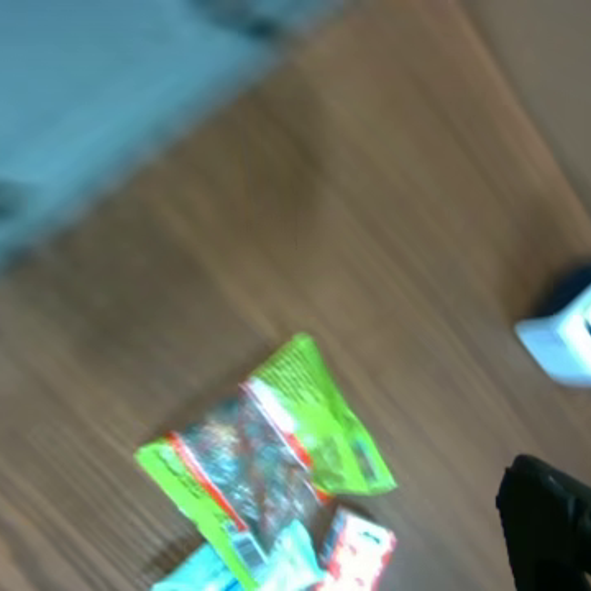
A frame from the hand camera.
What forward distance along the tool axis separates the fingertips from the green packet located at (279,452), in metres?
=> roughly 0.254 metres
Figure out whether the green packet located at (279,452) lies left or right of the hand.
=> right
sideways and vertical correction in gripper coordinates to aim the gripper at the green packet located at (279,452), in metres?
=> right: 0.032 metres, then down: 0.223 metres
